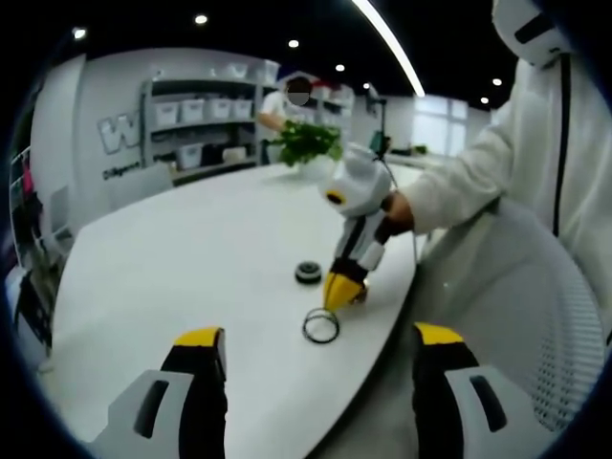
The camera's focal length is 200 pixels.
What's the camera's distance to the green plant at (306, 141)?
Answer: I'd say 87.2 centimetres.
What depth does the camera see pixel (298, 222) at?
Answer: Pixel (298, 222) sits about 52.2 centimetres away.
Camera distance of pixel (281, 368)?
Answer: About 18.3 centimetres.
